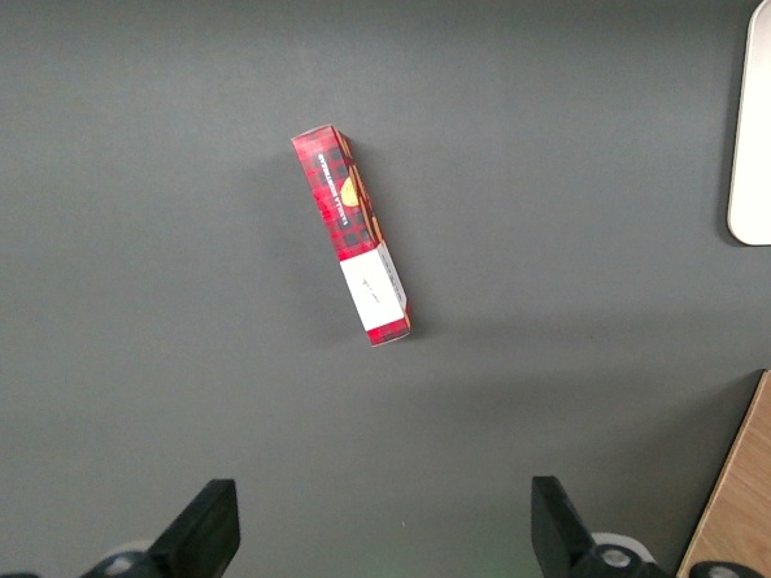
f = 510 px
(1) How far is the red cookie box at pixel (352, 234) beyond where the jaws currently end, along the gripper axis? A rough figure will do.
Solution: Roughly 35 centimetres.
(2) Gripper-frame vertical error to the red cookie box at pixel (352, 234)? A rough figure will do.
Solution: In the gripper frame, the vertical correction needed to align with the red cookie box at pixel (352, 234) is 8 centimetres up.
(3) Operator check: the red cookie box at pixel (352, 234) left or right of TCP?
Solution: For the red cookie box at pixel (352, 234), it's left.
